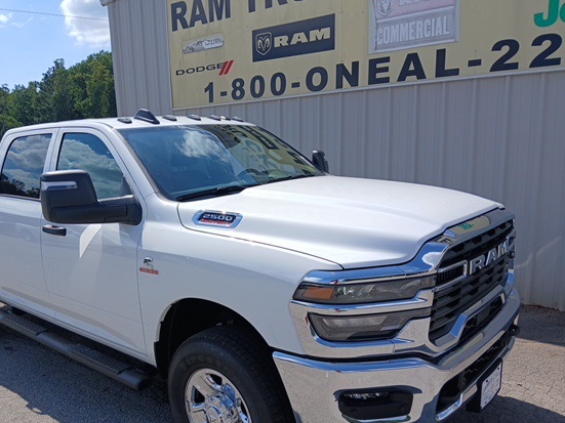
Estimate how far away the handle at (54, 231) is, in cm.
336.8
